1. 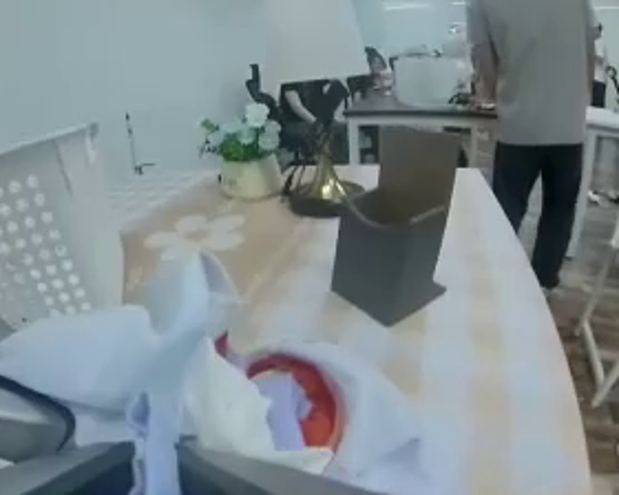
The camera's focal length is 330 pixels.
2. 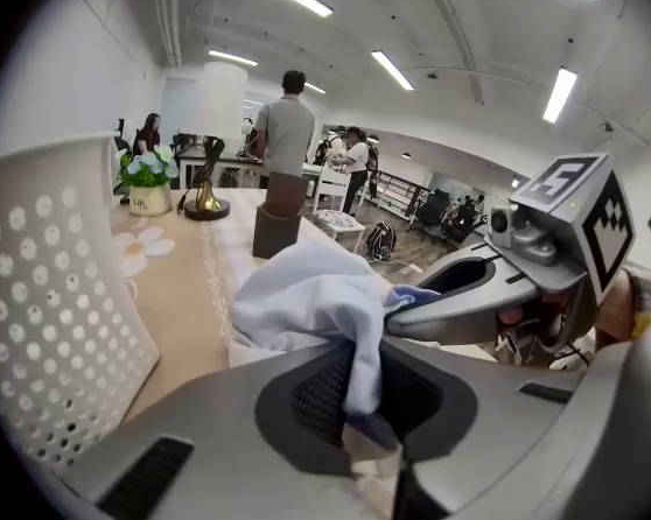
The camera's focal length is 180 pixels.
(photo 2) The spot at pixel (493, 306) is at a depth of 3.0 in.
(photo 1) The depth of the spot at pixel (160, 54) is 83.5 in.
